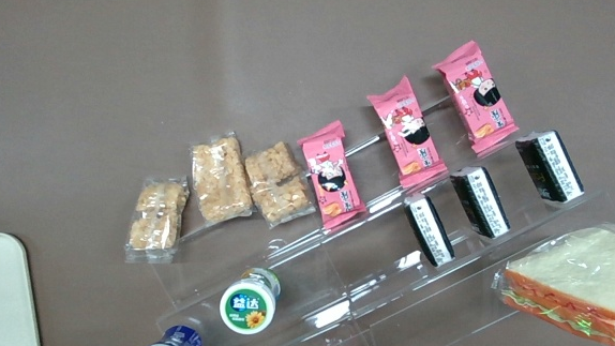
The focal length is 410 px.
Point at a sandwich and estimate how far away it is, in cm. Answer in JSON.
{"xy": [579, 282], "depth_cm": 35.6}
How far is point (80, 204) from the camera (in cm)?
58.9
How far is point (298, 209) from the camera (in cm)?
52.0
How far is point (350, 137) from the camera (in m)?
0.56
